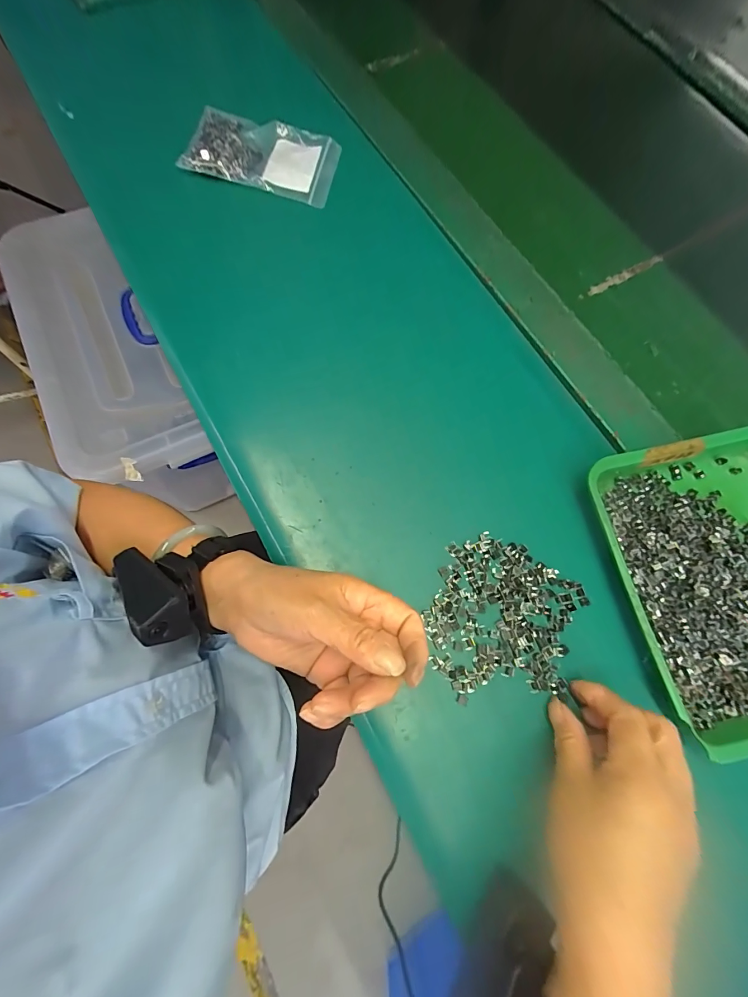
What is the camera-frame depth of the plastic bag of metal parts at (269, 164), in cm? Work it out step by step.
Opposite edges: (193, 134), (334, 175)
Real size parallel to the image plane ≈ 15.4 cm
Apparent size = √((334 − 193)² + (175 − 134)²) = 147 px
Focal length ≈ 380 px
Distance from the camera = focal length × real size ÷ apparent size = 380 × 15.4 ÷ 147 = 39.8 cm
